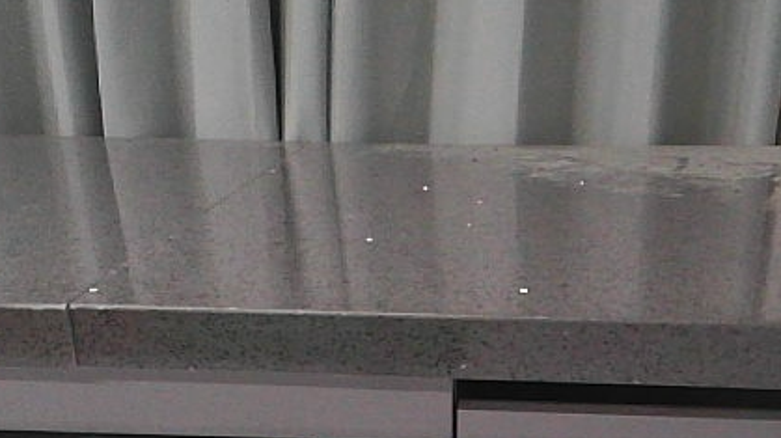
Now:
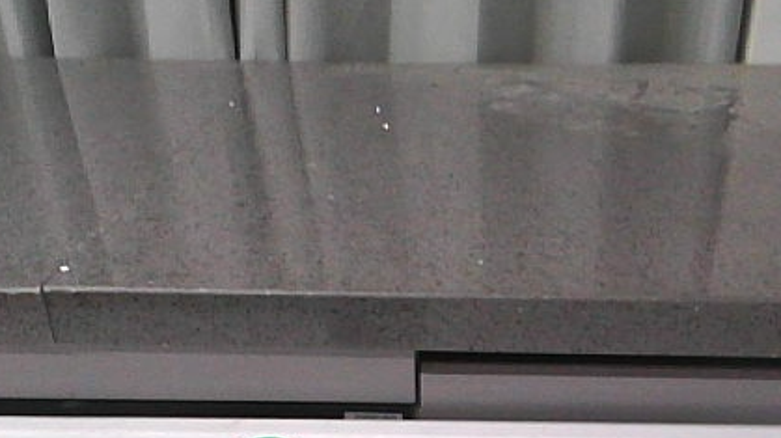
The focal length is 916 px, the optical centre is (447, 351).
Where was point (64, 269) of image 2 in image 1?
[93, 290]
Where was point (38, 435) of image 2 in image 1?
out of view
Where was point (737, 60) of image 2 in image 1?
[777, 144]
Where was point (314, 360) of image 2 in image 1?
[345, 391]
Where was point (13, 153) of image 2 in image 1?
[54, 204]
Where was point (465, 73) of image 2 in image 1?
[504, 151]
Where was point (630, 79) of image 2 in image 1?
[671, 156]
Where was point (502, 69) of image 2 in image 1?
[541, 149]
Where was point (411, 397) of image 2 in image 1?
[447, 437]
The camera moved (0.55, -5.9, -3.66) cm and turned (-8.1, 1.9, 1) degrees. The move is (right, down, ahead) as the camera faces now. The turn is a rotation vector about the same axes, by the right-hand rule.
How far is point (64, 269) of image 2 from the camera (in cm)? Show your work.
Same point in image 1: (93, 290)
Lens distortion: small
Without the rotation = (93, 290) rotated by (8.1, -1.9, -1) degrees = (48, 163)
Disparity in y = 163 - 269 = -106 px
Pixels from centre = 163 - 351 = -188 px
Depth = (focal length * move down - pixels from centre * move ahead) / disparity = (916 * (-5.9) - (-188) * (-3.66)) / (-106) = (-5404.4 - 688.08) / (-106) = -6092.48 / (-106) = 57.5 cm
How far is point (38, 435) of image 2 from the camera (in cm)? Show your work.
Same point in image 1: out of view, so can't triangulate
Depth by eye: about 59.2 cm
